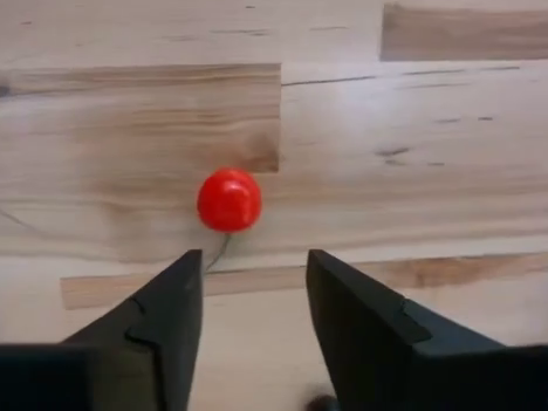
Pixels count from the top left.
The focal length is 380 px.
How far away is the small red produce ball seen at (x=228, y=205) from the hand's fingertips in centimeters? No need to be exact. Digits only. -> 4
